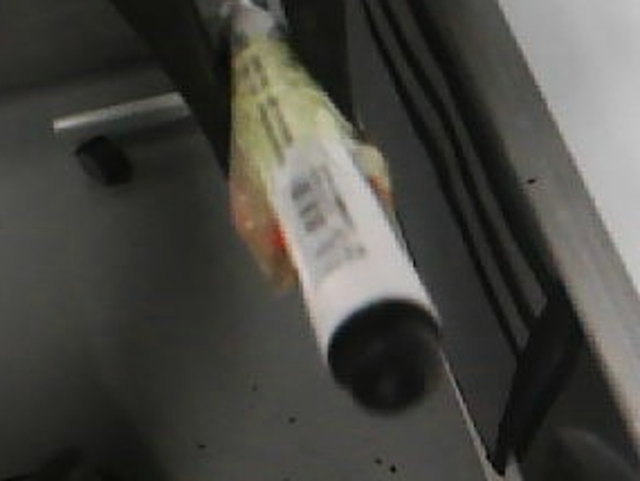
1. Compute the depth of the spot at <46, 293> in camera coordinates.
1.27 metres from the camera.
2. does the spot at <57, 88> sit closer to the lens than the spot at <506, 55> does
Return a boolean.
false
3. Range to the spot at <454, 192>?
Around 0.59 metres.
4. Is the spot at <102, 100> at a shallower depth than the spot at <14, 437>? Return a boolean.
false
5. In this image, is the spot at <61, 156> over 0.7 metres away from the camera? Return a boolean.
true
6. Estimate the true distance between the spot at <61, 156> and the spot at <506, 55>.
About 1.06 metres.
